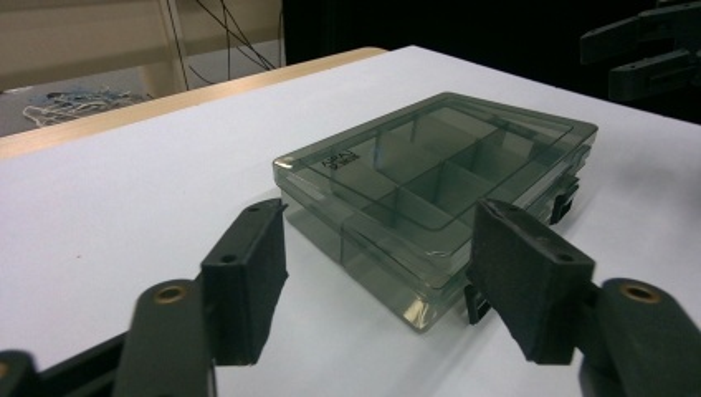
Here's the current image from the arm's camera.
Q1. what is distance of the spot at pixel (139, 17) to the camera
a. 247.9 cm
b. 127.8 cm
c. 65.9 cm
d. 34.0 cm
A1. b

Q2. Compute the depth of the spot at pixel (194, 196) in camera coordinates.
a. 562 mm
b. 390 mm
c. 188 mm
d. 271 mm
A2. d

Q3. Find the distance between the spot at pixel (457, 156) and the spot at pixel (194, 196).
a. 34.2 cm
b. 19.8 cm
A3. b

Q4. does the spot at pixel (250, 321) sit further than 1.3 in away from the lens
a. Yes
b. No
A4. a

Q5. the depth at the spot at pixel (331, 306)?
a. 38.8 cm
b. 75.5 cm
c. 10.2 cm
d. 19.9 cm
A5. d

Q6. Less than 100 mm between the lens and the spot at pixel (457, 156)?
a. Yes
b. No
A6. b

